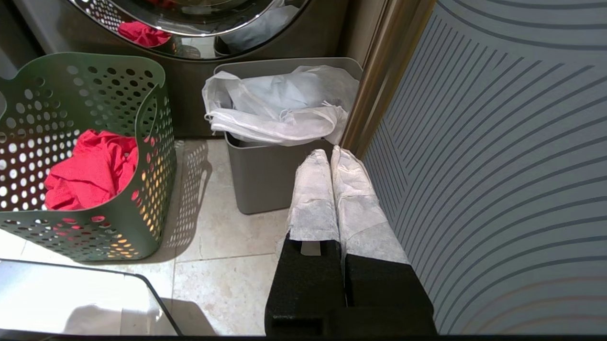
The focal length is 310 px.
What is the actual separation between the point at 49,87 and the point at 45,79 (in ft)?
0.06

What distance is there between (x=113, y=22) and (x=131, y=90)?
15.0cm

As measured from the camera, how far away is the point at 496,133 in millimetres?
261

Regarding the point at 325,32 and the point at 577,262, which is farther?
the point at 325,32

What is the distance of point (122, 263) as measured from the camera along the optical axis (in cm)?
70.1

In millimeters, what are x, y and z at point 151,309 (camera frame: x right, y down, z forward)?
(-327, 299, 655)

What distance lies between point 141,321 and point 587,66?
0.78 metres

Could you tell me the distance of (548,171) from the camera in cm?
21.8

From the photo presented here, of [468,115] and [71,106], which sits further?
[71,106]

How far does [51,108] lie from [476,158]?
2.685ft

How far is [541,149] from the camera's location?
0.22 m

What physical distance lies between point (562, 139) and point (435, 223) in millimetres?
166

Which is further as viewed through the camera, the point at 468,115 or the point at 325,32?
the point at 325,32

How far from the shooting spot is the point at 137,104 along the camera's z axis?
752mm

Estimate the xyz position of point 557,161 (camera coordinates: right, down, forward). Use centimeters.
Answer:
(17.7, -0.6, 21.2)

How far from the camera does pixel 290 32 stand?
699mm

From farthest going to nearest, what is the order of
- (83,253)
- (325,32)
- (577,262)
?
1. (325,32)
2. (83,253)
3. (577,262)

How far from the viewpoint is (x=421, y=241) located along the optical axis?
377 mm

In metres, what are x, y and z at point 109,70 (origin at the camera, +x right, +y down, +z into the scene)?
(-0.439, -0.227, 0.692)

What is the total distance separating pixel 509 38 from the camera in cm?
24.7

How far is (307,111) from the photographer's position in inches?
22.02

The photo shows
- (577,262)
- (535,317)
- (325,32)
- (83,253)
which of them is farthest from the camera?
(325,32)

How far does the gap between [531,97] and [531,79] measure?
14mm
